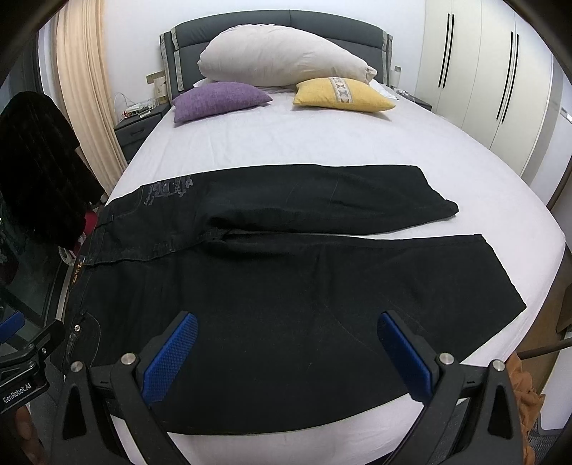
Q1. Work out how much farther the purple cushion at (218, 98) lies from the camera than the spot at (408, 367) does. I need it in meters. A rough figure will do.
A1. 0.75

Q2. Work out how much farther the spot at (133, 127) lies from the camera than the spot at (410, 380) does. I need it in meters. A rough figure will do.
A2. 1.29

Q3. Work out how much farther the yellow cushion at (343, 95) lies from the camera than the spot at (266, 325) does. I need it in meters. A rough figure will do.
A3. 0.57

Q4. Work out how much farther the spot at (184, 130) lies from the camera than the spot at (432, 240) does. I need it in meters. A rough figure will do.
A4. 0.40

